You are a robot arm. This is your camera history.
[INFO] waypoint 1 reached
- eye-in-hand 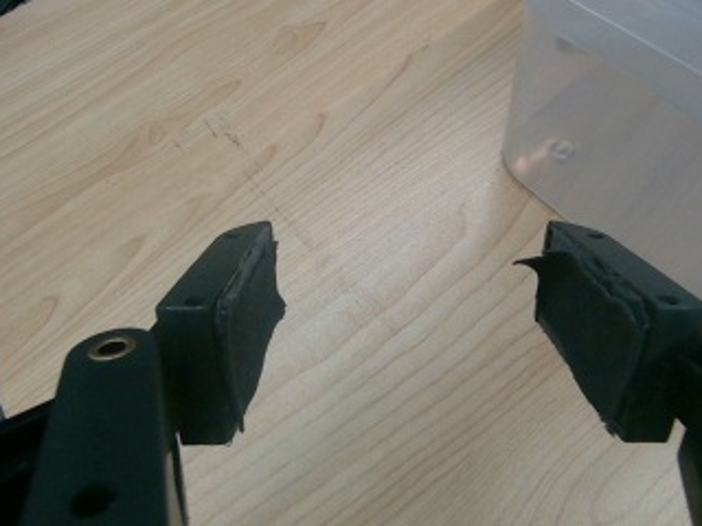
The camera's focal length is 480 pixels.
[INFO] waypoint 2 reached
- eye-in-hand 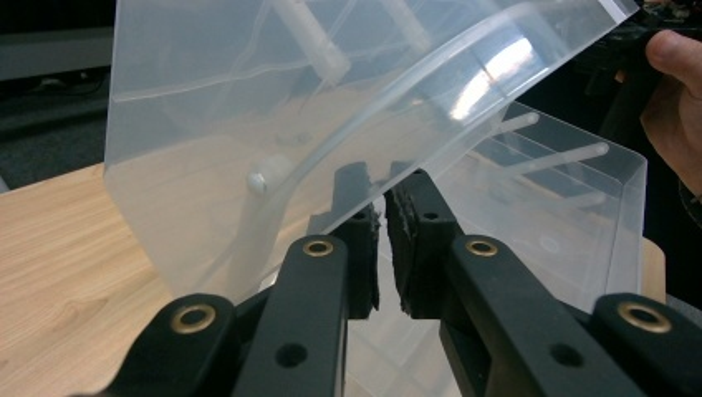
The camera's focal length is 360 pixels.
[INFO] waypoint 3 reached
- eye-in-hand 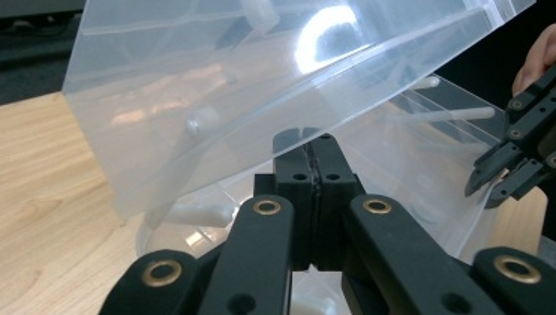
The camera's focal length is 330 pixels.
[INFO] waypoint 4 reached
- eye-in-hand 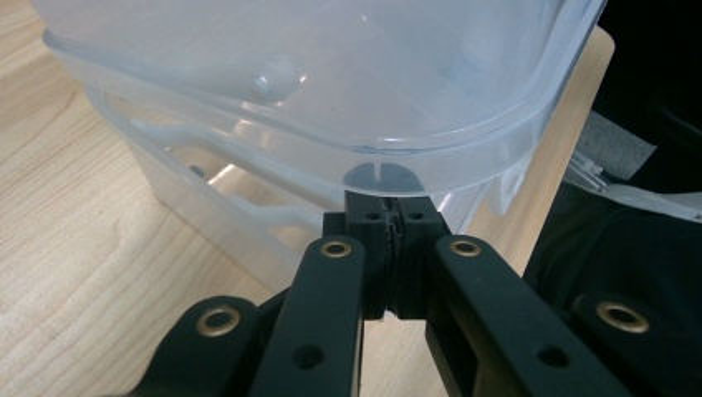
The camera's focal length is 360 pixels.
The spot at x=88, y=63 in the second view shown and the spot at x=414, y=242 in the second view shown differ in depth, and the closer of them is the spot at x=414, y=242 in the second view shown.
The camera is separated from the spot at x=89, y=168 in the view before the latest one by 36.0 centimetres.
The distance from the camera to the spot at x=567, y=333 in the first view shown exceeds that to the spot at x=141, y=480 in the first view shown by 4.3 centimetres.
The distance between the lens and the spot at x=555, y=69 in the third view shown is 21.5 centimetres.
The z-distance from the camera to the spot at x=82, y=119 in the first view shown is 29.5 centimetres.
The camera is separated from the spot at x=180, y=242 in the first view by 24.5 centimetres.
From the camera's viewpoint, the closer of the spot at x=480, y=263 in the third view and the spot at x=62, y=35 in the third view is the spot at x=480, y=263 in the third view.
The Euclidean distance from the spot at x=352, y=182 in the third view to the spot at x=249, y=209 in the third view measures 2.8 centimetres.
